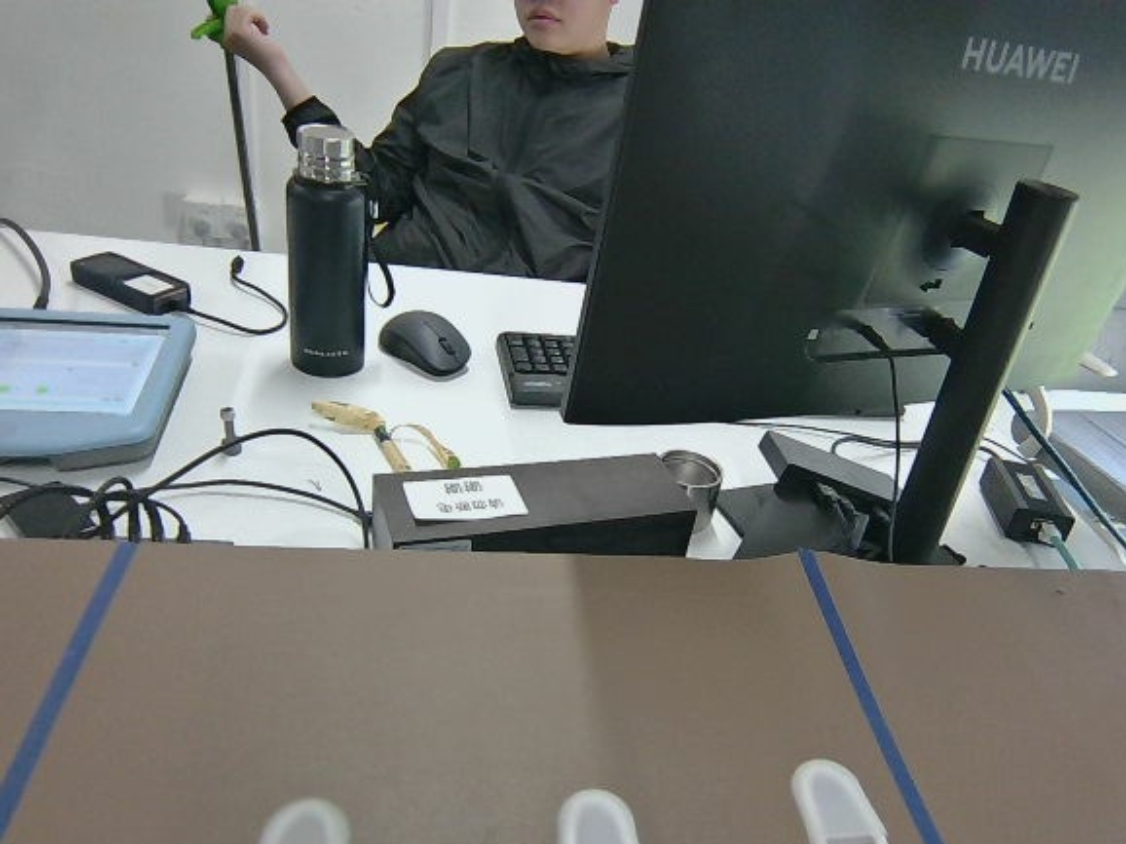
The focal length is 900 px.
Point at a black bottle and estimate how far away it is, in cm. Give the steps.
Pixel: (326, 203)
Opposite edges: (327, 125), (327, 375)
Size in pixels = 375 - 125 = 250 px
Actual size ≈ 22.9 cm
Depth = focal length · actual size / size in pixels = 900 · 22.9 / 250 = 82.4 cm
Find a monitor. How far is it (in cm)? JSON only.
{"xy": [811, 145], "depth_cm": 54.8}
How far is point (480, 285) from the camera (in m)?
1.130
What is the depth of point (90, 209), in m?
2.163
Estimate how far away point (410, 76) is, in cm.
213.5
